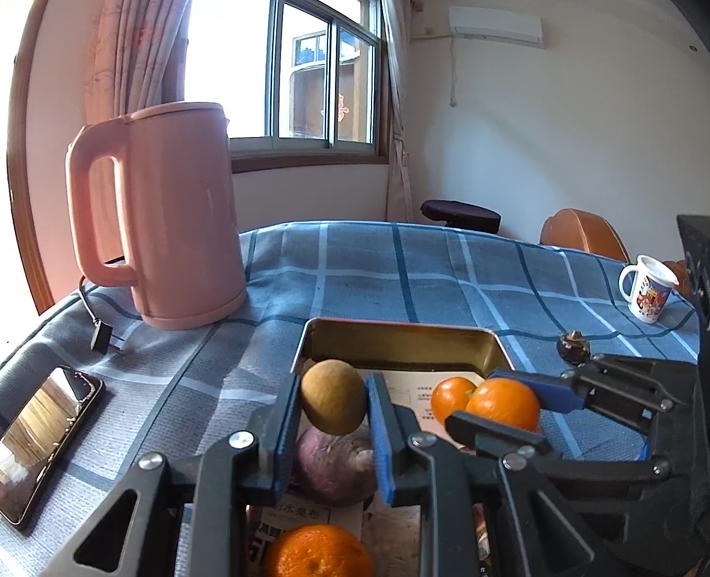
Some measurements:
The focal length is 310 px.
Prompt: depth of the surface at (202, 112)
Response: 22.2 cm

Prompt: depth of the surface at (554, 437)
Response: 17.2 cm

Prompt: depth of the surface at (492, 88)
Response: 190.1 cm

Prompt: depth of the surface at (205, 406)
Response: 18.5 cm

